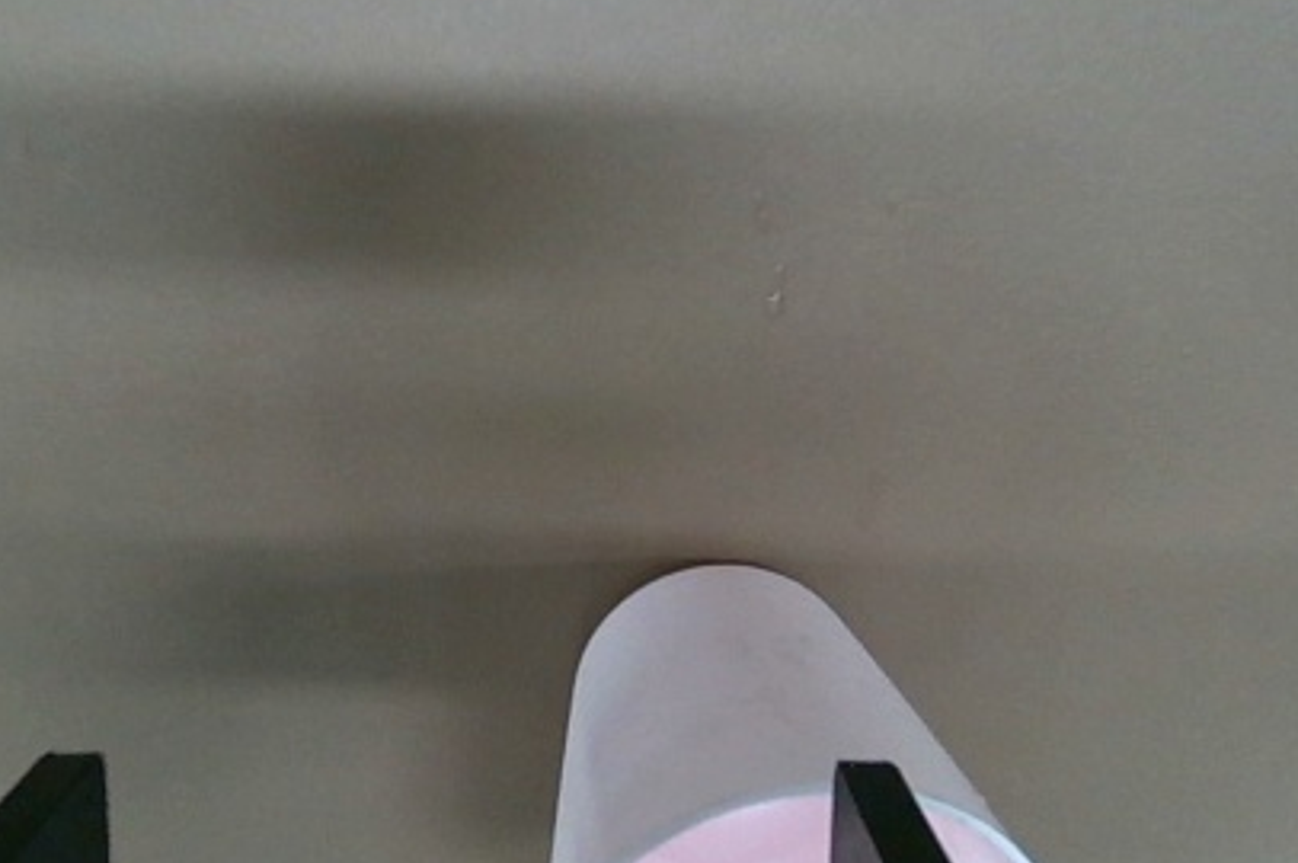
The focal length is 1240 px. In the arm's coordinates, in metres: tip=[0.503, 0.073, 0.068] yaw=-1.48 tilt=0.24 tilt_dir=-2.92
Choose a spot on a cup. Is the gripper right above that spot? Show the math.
Cup: at (749, 803)
Spot straight below the gripper: (485, 515)
Error right in the picture ≈ 0.035 m
Error up in the picture ≈ 0.001 m
Picture right, in the arm's axes = (cos(yaw), sin(yaw)) = (cos(-1.48), sin(-1.48)) = (0.091, -0.996)
Picture up, in the arm's axes = (-sin(yaw), cos(yaw)) = (0.996, 0.091)
Move = error right · picture right + error up · picture up = 0.035 · (0.091, -0.996) + 0.001 · (0.996, 0.091) = (0.004, -0.035) m
Goal = tip + move = (0.503, 0.073) + (0.004, -0.035) = (0.507, 0.038) m
Distance to move = √(0.004² + (-0.035)²) = 0.035 m
Lined up (within 0.02 m)? 0.035 ≥ 0.02, so no
